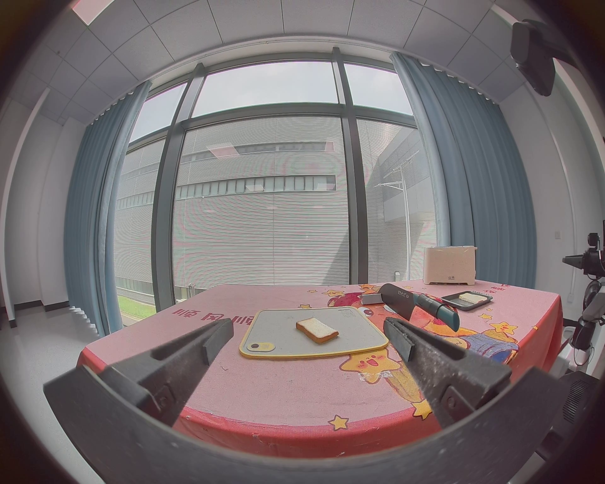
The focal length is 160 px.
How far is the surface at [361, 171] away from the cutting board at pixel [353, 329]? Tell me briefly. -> 96.2 cm or so.
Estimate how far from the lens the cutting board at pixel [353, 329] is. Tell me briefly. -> Looks like 29.4 cm.
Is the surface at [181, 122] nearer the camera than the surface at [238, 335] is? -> No.
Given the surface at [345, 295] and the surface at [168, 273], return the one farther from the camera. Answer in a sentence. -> I think the surface at [168, 273].
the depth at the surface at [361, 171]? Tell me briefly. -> About 97.1 cm.
